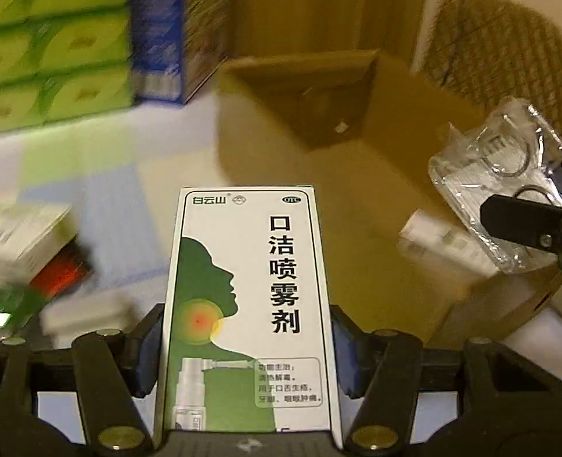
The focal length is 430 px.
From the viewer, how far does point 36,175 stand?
0.43 meters

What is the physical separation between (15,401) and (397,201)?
1.462 ft

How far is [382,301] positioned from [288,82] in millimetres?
280

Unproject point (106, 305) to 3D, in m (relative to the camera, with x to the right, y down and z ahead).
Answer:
(-0.114, 0.052, 0.266)

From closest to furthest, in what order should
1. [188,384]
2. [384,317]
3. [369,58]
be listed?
[188,384] < [384,317] < [369,58]

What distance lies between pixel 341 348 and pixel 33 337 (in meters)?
0.25

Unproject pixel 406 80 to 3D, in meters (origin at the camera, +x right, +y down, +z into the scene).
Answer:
(0.141, -0.161, 0.445)

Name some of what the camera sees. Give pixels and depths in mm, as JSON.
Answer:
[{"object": "table", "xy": [71, 176], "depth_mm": 439}, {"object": "stacked cartons", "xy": [31, 36], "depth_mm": 423}, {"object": "cardboard box", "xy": [349, 129], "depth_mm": 532}]

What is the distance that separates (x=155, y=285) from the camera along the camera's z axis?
34.6cm

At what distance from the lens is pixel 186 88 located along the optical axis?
1.865 feet

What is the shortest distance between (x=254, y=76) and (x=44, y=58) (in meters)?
0.28

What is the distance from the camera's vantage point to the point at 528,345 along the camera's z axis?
326mm

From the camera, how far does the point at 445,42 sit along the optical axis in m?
0.79

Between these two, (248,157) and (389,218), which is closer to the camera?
(248,157)

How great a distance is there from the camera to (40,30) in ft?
1.39

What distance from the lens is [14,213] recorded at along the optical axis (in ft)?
1.10

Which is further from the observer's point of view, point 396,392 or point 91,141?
point 91,141

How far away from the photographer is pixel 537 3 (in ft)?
2.09
